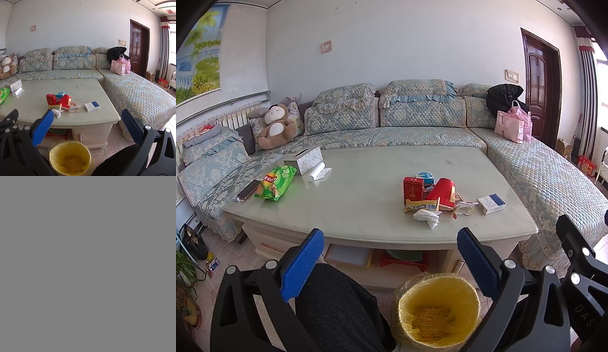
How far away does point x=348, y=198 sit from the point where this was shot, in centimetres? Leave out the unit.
57.3
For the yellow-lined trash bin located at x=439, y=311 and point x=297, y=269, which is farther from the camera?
yellow-lined trash bin located at x=439, y=311
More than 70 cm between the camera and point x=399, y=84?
yes
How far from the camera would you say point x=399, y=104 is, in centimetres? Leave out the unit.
161.8
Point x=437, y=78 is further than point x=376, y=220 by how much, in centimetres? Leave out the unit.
124.4
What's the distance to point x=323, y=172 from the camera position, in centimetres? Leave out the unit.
75.6
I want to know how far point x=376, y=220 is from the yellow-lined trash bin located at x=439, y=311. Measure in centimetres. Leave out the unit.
53.8
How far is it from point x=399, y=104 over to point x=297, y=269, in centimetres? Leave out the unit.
177.6
